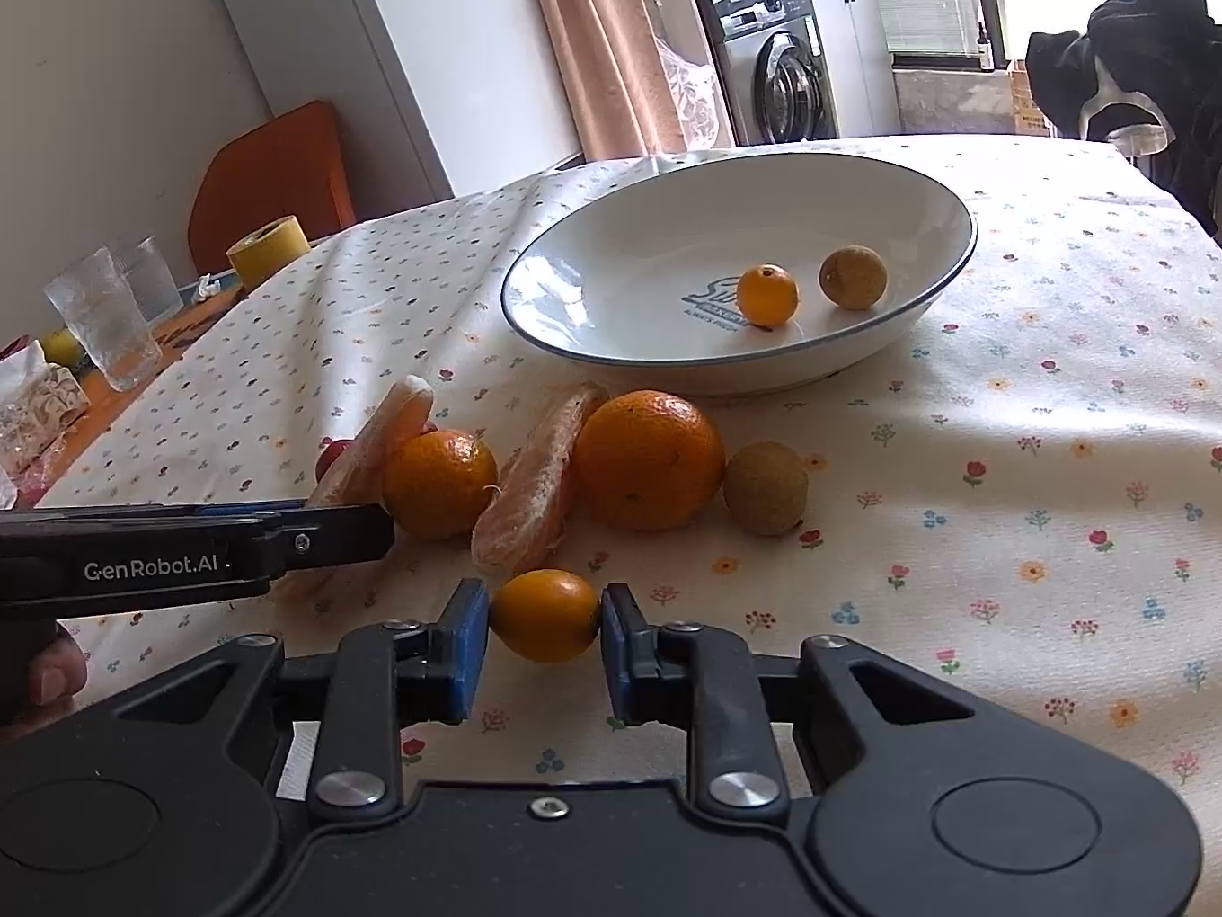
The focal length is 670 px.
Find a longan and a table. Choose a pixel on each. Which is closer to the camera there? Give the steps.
Longan: pixel (765, 489), depth ~ 17.8 cm
Table: pixel (1069, 470), depth ~ 15.3 cm
Compare the depths: 15.3 < 17.8
Answer: table
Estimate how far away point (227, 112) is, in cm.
123.2
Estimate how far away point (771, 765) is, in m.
0.060
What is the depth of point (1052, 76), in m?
0.737
